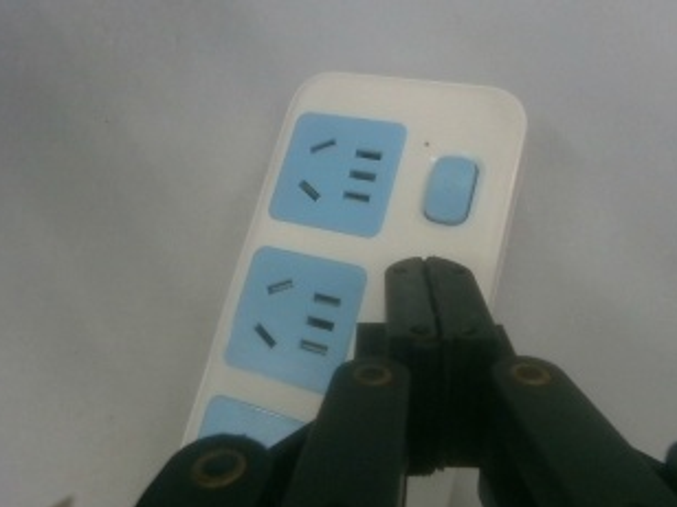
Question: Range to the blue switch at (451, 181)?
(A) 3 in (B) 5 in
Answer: B

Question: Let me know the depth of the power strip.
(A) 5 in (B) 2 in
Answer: A

